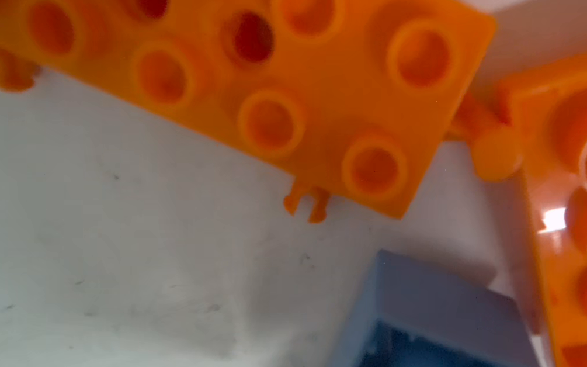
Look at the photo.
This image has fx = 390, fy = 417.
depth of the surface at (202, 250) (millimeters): 99
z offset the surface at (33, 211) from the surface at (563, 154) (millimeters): 46
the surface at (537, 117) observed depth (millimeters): 58
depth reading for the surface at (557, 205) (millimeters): 65
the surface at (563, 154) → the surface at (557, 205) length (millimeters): 10
